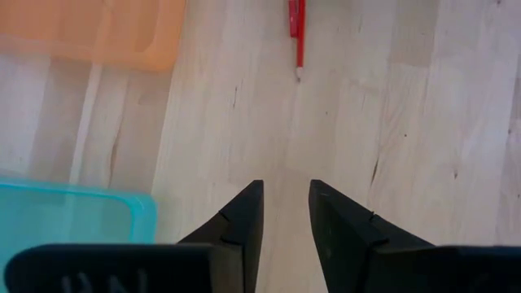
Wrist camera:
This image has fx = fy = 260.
how far from the teal bin at (53, 212) are the gripper tips right now
1. 308 millimetres
2. 204 millimetres
3. 463 millimetres
4. 136 millimetres
1. 308 millimetres
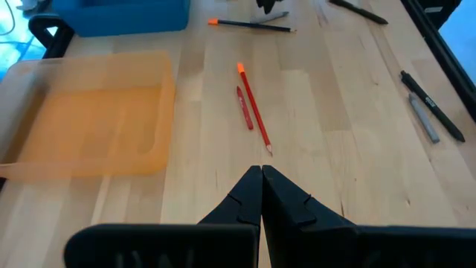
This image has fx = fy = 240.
how far from the black pen at (407, 79) are the gripper tips right now
1. 665 millimetres
2. 417 millimetres
2. 417 millimetres
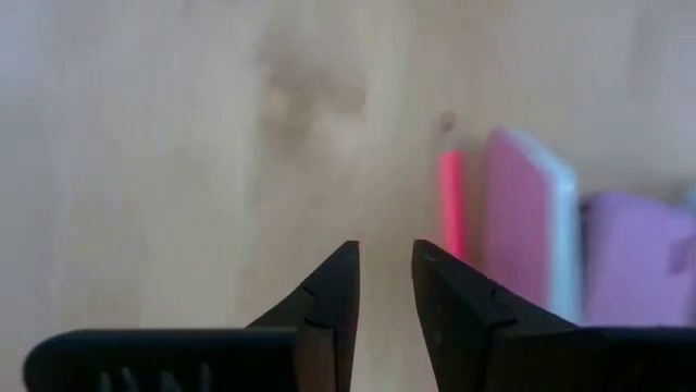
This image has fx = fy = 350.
how far from the pink pencil at (450, 163) are the gripper tips right now
1. 508 millimetres
2. 236 millimetres
3. 51 millimetres
4. 110 millimetres
3. 51 millimetres
